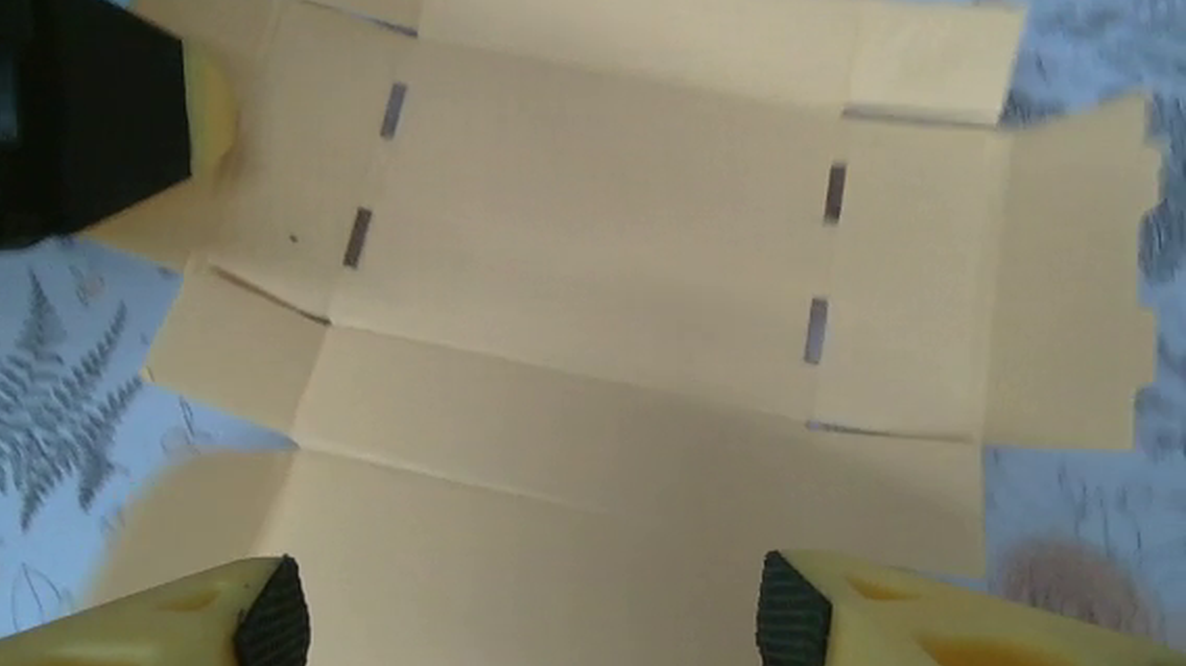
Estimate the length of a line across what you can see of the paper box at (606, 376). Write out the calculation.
Actual span ~ 26.3 cm
Opposite edges: (169, 315), (1110, 448)
Span in the image = sqrt((1110 - 169)**2 + (448 - 315)**2) = 950 px
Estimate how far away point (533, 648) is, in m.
0.21
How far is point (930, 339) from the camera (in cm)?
23.9
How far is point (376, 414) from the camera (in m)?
0.25
